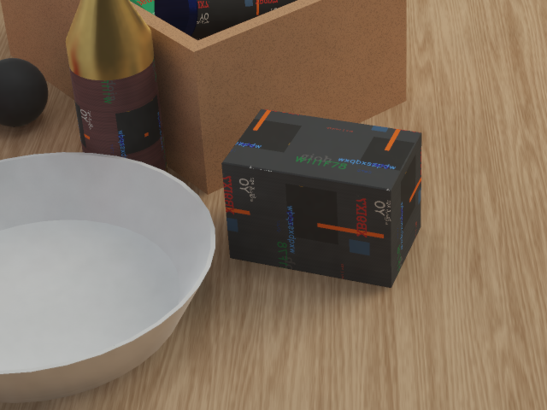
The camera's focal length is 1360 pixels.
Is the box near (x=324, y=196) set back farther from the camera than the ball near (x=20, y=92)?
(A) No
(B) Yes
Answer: A
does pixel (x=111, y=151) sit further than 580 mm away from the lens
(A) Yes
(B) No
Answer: A
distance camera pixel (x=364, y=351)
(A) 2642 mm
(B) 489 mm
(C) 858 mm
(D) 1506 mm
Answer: C
